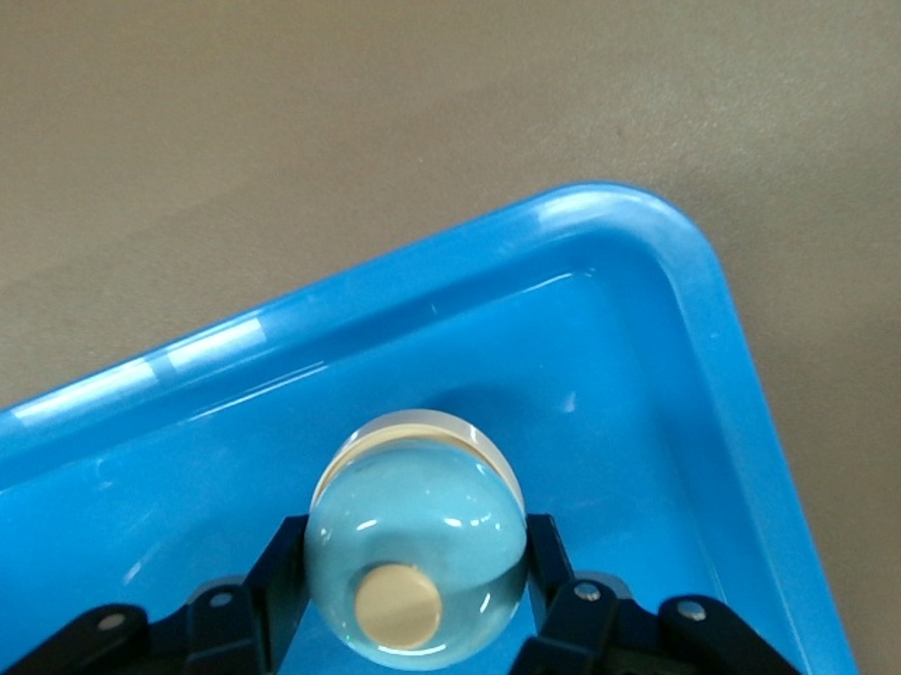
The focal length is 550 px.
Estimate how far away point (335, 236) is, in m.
0.181
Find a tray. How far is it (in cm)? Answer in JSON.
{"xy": [662, 367], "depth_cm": 16.9}
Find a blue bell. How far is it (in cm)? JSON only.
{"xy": [416, 547], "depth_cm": 12.2}
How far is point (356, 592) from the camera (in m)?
0.120
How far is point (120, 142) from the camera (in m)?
0.182
